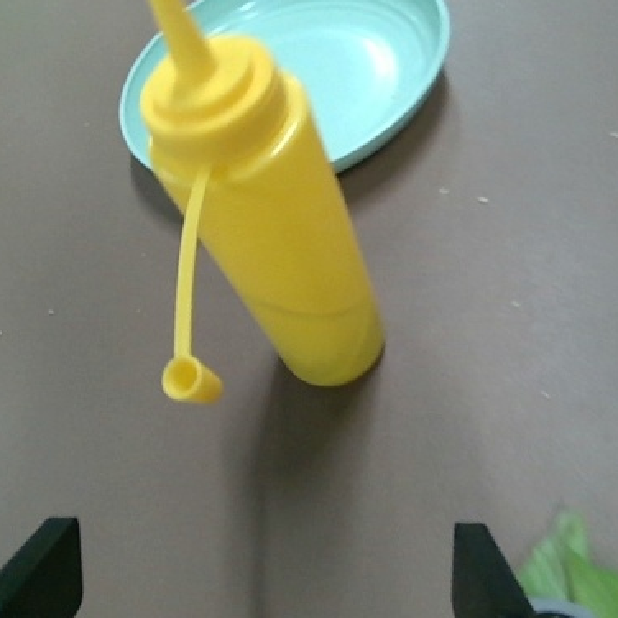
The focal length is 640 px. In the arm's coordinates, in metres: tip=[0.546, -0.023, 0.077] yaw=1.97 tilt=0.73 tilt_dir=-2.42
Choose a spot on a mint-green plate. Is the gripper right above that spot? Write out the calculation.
Mint-green plate: at (355, 23)
Going straight down, the gripper lands at: (344, 584)
Gap right in the picture: about 0.020 m
Gap up in the picture: about 0.321 m
Picture right, in the arm's axes = (cos(yaw), sin(yaw)) = (cos(1.97), sin(1.97)) = (-0.389, 0.921)
Picture up, in the arm's axes = (-sin(yaw), cos(yaw)) = (-0.921, -0.389)
Move = gap right * picture right + gap up * picture up = 0.020 * (-0.389, 0.921) + 0.321 * (-0.921, -0.389) = (-0.303, -0.106) m
New position = tip + move = (0.546, -0.023) + (-0.303, -0.106) = (0.243, -0.129) m
Distance to move = sqrt((-0.303)^2 + (-0.106)^2) = 0.321 m
Lined up (within 0.02 m)? 0.321 >= 0.02, so no
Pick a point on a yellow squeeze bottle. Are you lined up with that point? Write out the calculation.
Yellow squeeze bottle: at (239, 158)
Going straight down, the gripper lands at: (344, 584)
Gap right in the picture: about 0.007 m (measured parallel to the ground, though from here the point appears left of the landing spot)
Gap up in the picture: about 0.081 m
Picture right, in the arm's axes = (cos(yaw), sin(yaw)) = (cos(1.97), sin(1.97)) = (-0.389, 0.921)
Picture up, in the arm's axes = (-sin(yaw), cos(yaw)) = (-0.921, -0.389)
Move = gap right * picture right + gap up * picture up = 0.007 * (-0.389, 0.921) + 0.081 * (-0.921, -0.389) = (-0.077, -0.025) m
New position = tip + move = (0.546, -0.023) + (-0.077, -0.025) = (0.469, -0.048) m
Distance to move = sqrt((-0.077)^2 + (-0.025)^2) = 0.081 m
Lined up (within 0.02 m)? 0.081 >= 0.02, so no
